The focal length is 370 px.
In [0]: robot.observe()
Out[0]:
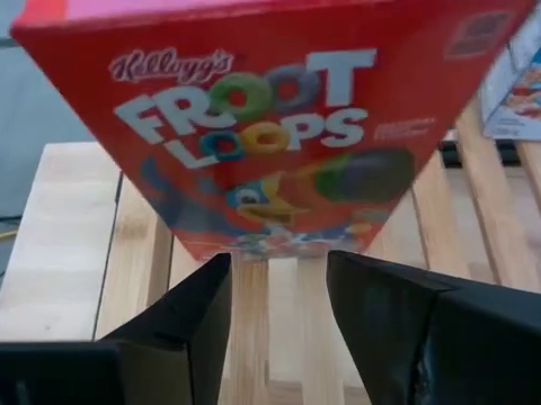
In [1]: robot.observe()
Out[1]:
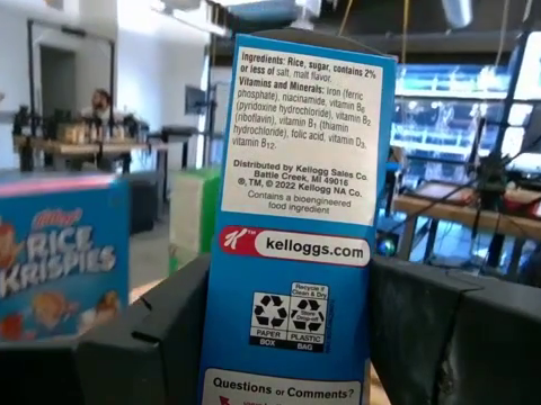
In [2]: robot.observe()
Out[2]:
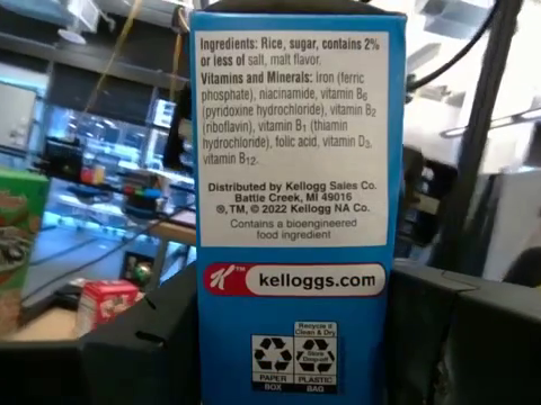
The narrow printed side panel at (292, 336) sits 7.9 cm from the camera.
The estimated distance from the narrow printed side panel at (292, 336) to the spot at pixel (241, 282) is 1.6 cm.
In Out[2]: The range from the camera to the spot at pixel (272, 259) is 7.7 cm.
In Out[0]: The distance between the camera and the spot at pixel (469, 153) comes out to 18.1 cm.
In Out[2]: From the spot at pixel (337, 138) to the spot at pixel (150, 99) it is 410.1 cm.
